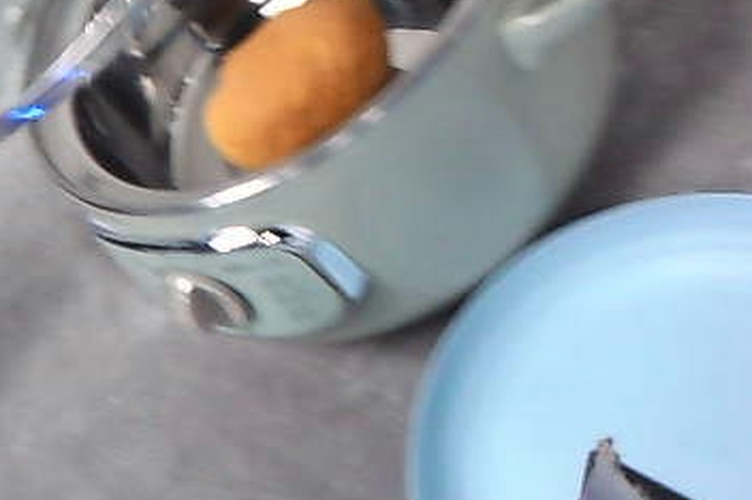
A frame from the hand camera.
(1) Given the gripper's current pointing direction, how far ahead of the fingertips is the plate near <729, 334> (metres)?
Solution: 0.212 m
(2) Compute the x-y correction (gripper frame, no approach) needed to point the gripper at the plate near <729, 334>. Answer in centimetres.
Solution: right: 17.8 cm; down: 7.2 cm
